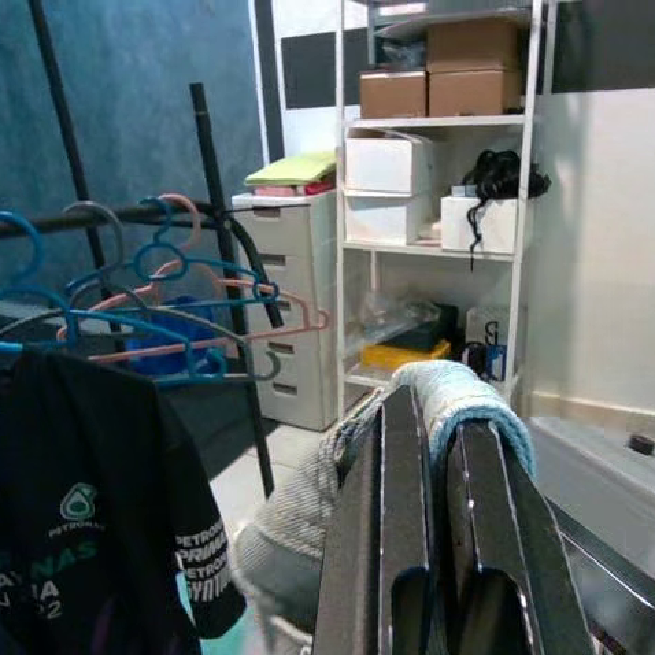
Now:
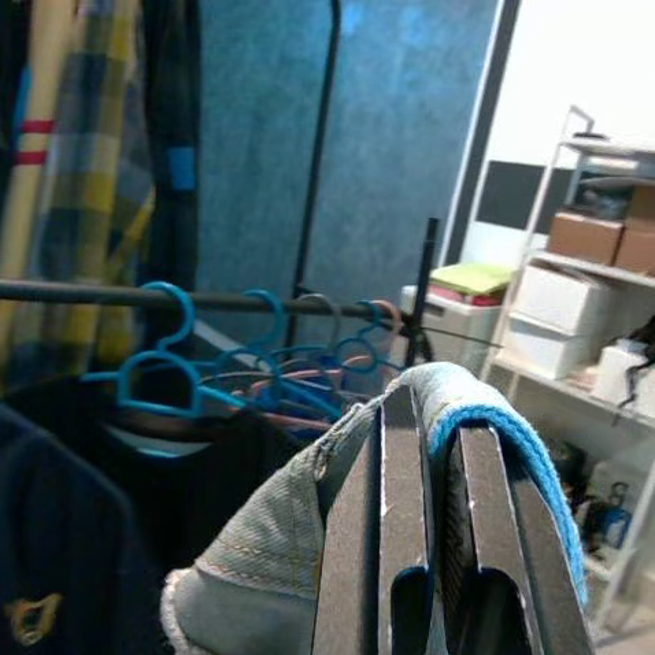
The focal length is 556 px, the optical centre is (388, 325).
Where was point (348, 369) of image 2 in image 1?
[161, 280]
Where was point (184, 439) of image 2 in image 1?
out of view
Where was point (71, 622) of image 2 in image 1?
out of view
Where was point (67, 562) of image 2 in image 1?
out of view
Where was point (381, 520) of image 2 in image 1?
on the gripper
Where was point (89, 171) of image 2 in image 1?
out of view
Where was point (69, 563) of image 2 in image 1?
out of view
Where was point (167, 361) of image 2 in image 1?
out of view
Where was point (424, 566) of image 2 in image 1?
on the gripper
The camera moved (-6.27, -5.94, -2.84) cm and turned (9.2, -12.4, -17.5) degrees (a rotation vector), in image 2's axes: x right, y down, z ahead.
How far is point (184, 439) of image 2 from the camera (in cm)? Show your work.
Same point in image 1: out of view, so can't triangulate
Estimated depth: about 53.6 cm
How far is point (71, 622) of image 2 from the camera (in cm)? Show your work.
Same point in image 1: out of view, so can't triangulate
Estimated depth: about 41.8 cm
